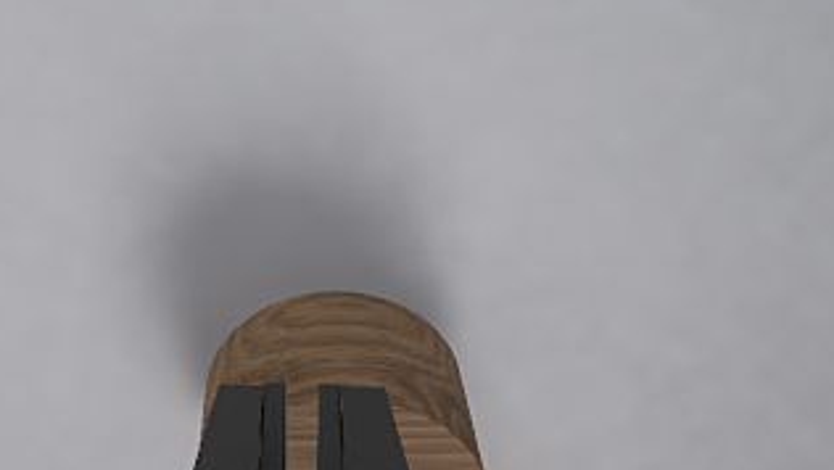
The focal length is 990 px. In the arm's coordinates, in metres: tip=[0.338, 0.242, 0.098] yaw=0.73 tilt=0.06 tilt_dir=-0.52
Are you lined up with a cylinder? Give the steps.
Cylinder: pixel (420, 405)
Where the gripper would land: (293, 67)
Offset right in the picture ≈ 0.023 m
Offset up in the picture ≈ -0.054 m
Picture right, in the arm's axes = (cos(yaw), sin(yaw)) = (cos(0.73), sin(0.73)) = (0.745, 0.667)
Picture up, in the arm's axes = (-sin(yaw), cos(yaw)) = (-0.667, 0.745)
Move = offset right × picture right + offset up × picture up = 0.023 × (0.745, 0.667) + (-0.054) × (-0.667, 0.745) = (0.053, -0.025) m
New position = tip + move = (0.338, 0.242) + (0.053, -0.025) = (0.391, 0.217) m
Length of the move = √(0.053² + (-0.025)²) = 0.059 m
Lined up (within 0.02 m)? 0.059 ≥ 0.02, so no
